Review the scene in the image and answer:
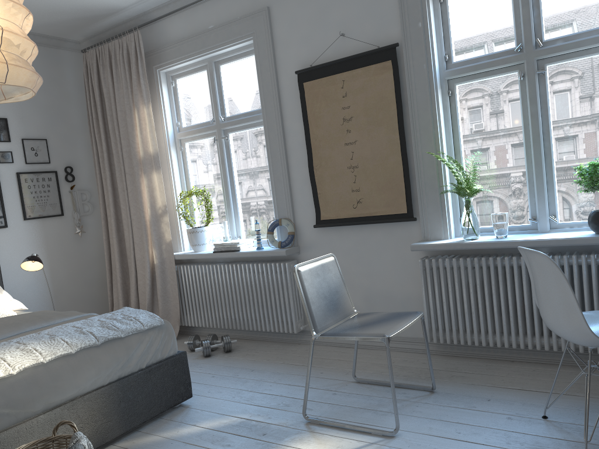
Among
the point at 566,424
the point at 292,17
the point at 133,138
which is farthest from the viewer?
the point at 133,138

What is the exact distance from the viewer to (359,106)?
11.4 feet

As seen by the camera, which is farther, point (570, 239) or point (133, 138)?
point (133, 138)

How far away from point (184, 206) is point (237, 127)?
0.86 m

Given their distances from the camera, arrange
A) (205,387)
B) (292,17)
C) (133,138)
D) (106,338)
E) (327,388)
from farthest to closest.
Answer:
(133,138) > (292,17) > (205,387) > (327,388) > (106,338)

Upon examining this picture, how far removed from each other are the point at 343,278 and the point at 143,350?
1166 millimetres

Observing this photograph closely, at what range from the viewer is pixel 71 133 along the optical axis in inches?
193

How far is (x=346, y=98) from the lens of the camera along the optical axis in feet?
11.5

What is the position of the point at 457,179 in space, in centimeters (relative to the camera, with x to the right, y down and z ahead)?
(95, -33, 311)

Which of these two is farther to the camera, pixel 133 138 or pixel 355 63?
pixel 133 138

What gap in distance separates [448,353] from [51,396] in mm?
2322

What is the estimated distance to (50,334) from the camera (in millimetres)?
2585

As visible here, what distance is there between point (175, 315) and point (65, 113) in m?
2.19

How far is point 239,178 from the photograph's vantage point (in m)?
4.35

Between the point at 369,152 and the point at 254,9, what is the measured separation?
4.79 ft

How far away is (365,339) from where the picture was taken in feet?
7.97

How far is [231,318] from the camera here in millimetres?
4278

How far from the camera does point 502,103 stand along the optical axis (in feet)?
10.3

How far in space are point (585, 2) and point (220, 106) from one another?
268cm

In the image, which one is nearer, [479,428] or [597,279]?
[479,428]

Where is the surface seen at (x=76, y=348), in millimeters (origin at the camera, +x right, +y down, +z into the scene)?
(-1075, 550, 2498)

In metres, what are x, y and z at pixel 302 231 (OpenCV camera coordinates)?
(0.02, -0.02, 3.92)

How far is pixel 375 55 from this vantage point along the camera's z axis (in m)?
3.36
